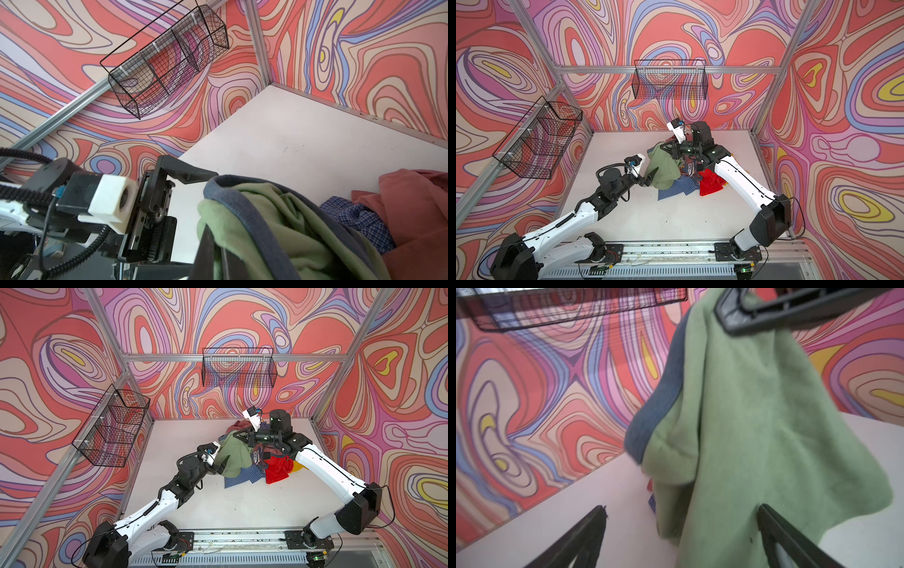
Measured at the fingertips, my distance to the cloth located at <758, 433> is 2.6 inches.
